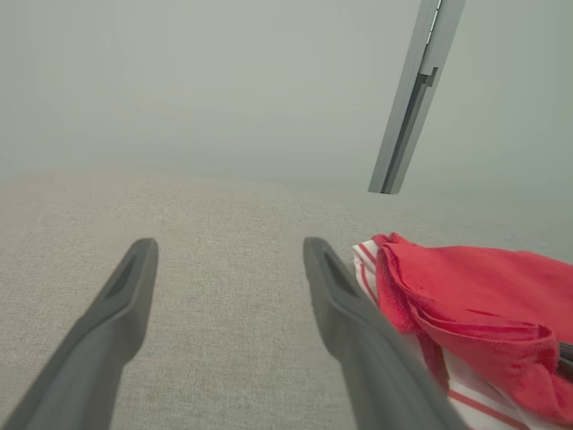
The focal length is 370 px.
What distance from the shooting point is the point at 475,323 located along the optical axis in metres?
0.206

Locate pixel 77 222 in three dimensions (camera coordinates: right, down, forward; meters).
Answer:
(-0.202, 0.007, 0.328)

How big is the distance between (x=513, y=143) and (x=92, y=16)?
837mm

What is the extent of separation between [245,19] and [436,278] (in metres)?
0.574

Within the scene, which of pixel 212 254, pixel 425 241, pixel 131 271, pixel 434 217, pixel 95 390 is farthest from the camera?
pixel 434 217

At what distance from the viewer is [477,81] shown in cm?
72.1

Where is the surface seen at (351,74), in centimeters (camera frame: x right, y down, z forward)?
(11.7, -26.0, 69.8)

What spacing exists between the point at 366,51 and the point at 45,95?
2.048ft

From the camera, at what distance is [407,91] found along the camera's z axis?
72.5cm

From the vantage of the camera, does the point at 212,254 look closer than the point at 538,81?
Yes

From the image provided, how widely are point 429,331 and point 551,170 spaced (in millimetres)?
763

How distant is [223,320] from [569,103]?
0.808 m

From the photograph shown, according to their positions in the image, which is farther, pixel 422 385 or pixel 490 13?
pixel 490 13

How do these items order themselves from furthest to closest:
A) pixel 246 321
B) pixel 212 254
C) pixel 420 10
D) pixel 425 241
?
pixel 420 10 → pixel 425 241 → pixel 212 254 → pixel 246 321

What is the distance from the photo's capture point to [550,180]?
2.671 feet

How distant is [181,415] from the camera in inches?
7.32

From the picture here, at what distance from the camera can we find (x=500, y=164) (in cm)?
79.5

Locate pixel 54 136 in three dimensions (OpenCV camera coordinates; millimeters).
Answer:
(-486, -167, 704)

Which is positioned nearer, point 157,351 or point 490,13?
point 157,351

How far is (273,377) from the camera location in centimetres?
21.6

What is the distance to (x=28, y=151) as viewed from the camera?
71.6 centimetres

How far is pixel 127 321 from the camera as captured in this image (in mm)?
73

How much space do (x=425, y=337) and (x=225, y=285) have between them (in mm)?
140
